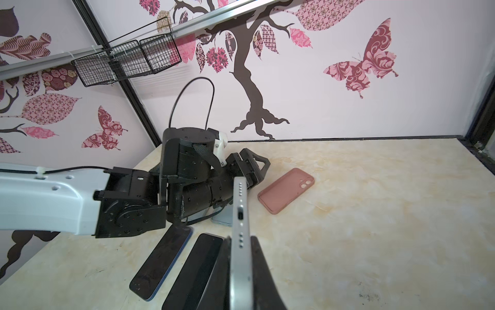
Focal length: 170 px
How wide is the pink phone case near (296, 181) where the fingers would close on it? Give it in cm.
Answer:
7.3 centimetres.
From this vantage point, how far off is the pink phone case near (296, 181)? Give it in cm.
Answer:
47.9 centimetres.
